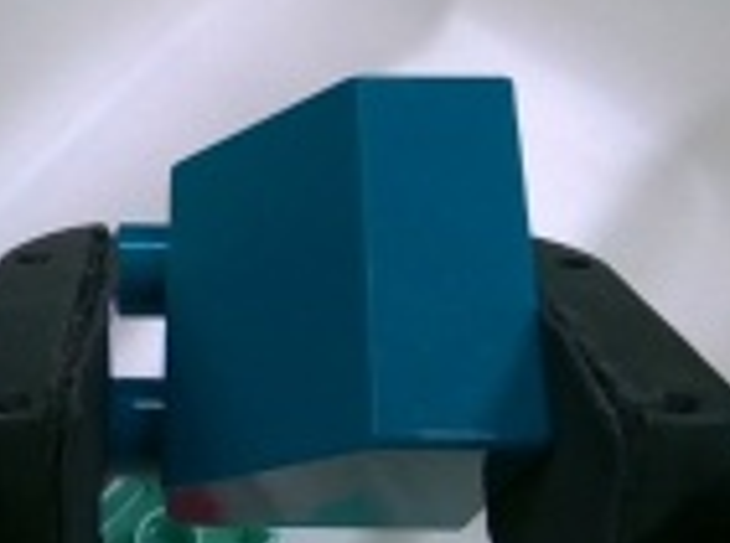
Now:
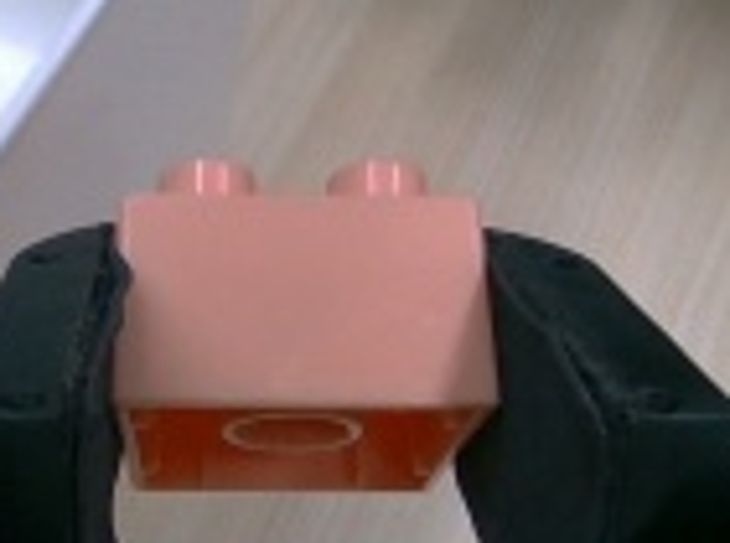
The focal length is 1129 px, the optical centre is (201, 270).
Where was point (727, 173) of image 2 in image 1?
out of view
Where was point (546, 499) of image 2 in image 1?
on the gripper
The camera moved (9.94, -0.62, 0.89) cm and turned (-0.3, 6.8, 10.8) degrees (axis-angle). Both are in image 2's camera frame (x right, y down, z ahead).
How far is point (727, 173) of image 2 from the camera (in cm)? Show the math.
Match in image 1: out of view, so can't triangulate
Depth by eye ≈ 30.8 cm
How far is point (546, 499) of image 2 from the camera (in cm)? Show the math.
Match in image 1: it moves with the camera, so can't triangulate
Depth by eye ≈ 8.4 cm
